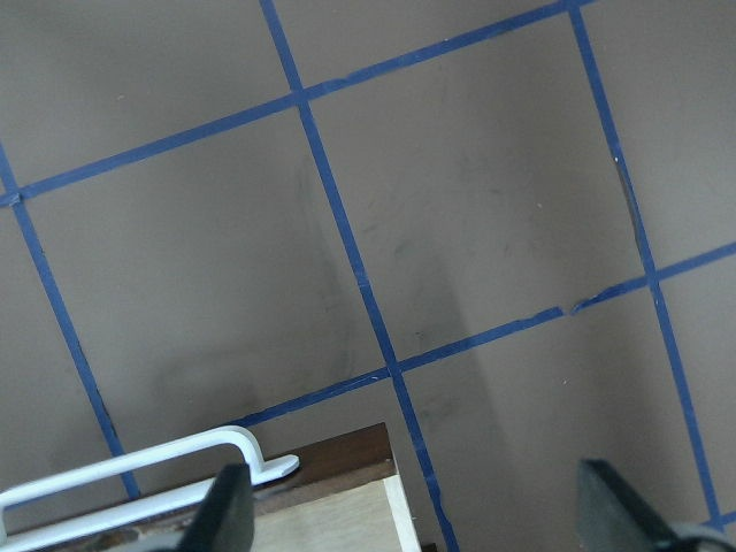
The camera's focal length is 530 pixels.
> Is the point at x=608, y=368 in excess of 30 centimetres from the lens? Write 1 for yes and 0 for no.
1
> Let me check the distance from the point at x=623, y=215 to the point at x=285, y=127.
29.4 centimetres.
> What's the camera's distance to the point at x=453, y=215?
44.6 centimetres.
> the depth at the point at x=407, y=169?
44.0 centimetres.
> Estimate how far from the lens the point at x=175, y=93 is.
42.3 centimetres.
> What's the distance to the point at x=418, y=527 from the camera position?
47.0 centimetres.
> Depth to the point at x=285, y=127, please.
43.0 centimetres.
